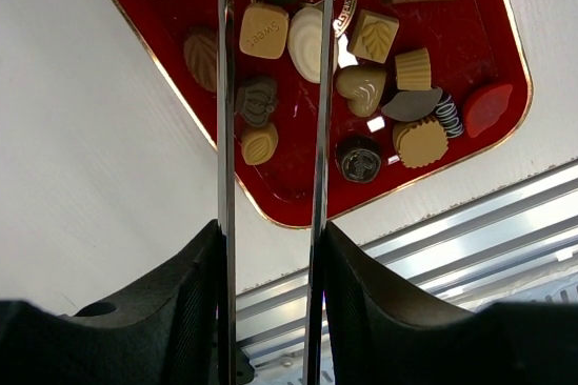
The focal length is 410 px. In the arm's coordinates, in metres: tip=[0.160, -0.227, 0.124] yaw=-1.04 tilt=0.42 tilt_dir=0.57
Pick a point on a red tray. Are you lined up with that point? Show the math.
Red tray: at (447, 43)
Spot straight below the gripper: (275, 136)
Error right in the image ≈ 0.093 m
Error up in the image ≈ 0.052 m
Image right, in the arm's axes = (cos(yaw), sin(yaw)) = (cos(-1.04), sin(-1.04)) = (0.506, -0.862)
Image up, in the arm's axes = (-sin(yaw), cos(yaw)) = (0.862, 0.506)
Move = error right × image right + error up × image up = 0.093 × (0.506, -0.862) + 0.052 × (0.862, 0.506) = (0.092, -0.054) m
Target = tip + move = (0.160, -0.227) + (0.092, -0.054) = (0.252, -0.281) m
Distance to move = √(0.092² + (-0.054)²) = 0.107 m
Lined up (within 0.02 m)? 0.107 ≥ 0.02, so no
